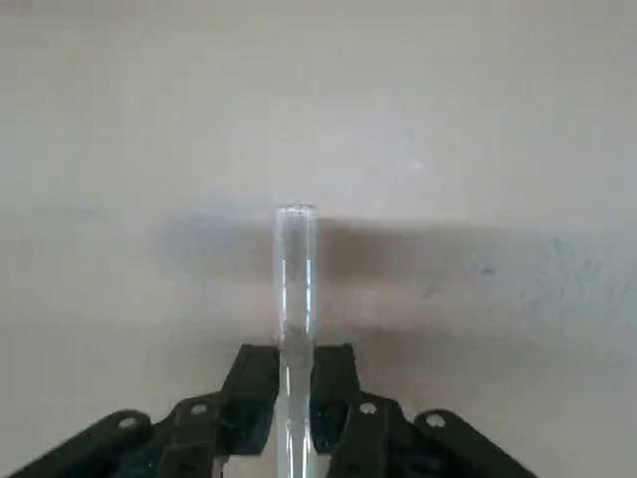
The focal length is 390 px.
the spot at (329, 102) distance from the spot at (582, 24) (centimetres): 13.2
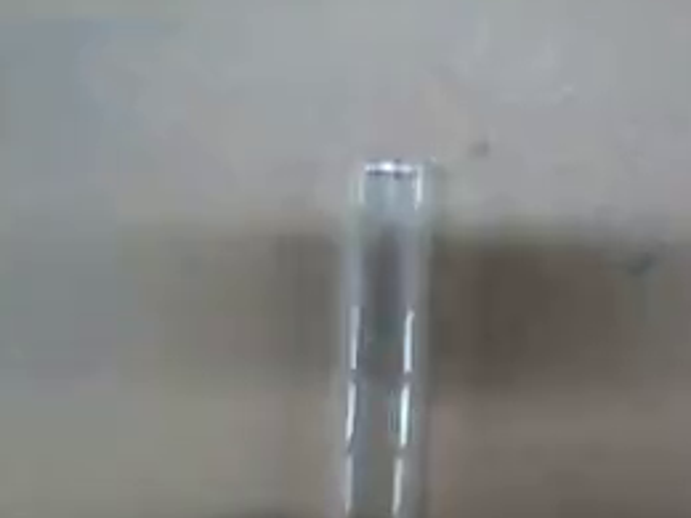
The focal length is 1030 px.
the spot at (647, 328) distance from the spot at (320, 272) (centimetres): 6.4
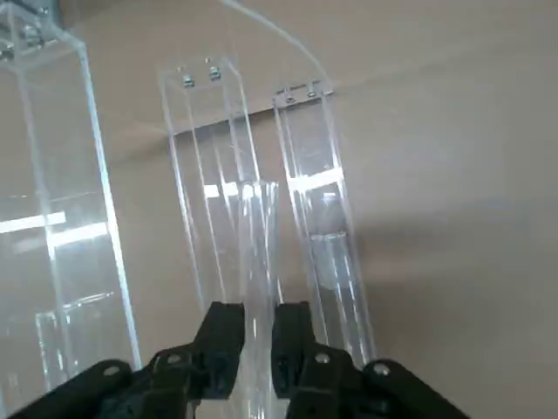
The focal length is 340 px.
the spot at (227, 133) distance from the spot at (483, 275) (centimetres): 25.1
